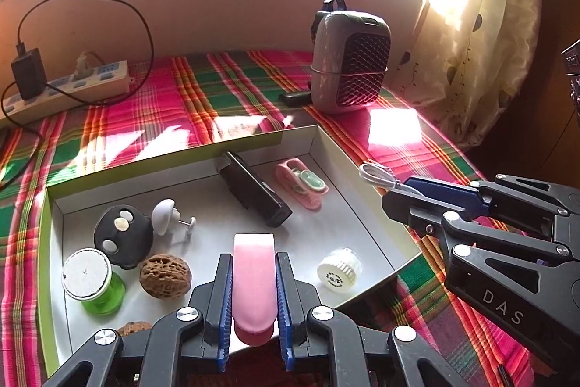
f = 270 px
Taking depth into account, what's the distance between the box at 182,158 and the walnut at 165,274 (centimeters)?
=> Approximately 9.6 centimeters.
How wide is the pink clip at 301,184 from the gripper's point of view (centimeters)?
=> Probably around 2.5 centimeters.
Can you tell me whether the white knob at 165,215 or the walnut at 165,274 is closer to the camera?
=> The walnut is closer to the camera.
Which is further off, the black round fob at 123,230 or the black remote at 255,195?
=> The black remote is further away.
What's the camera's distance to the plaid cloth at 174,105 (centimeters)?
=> The camera is 30.8 centimeters from the plaid cloth at 174,105.
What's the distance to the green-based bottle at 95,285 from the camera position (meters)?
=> Its depth is about 0.125 meters.
